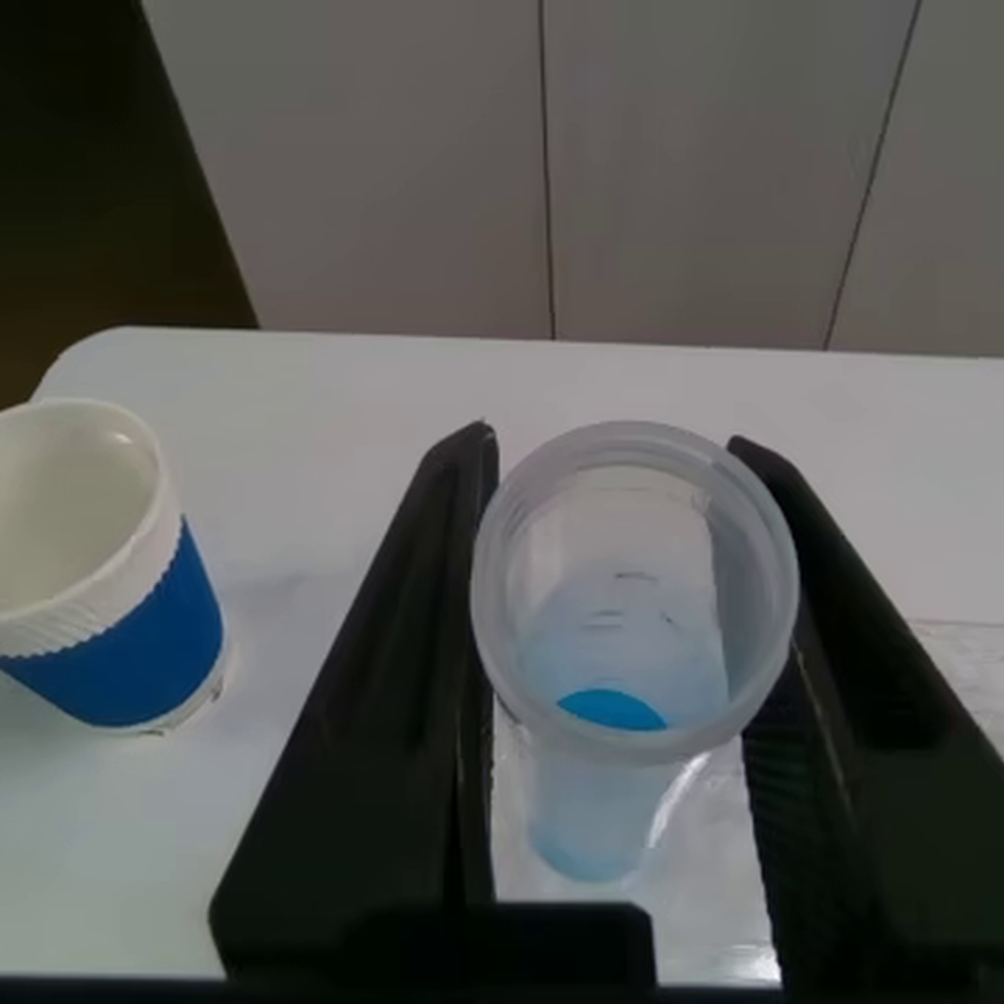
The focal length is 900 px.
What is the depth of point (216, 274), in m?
1.704
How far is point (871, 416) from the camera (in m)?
0.354
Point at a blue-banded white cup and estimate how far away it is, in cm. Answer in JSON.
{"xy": [59, 570], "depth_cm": 24.9}
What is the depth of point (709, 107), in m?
1.047
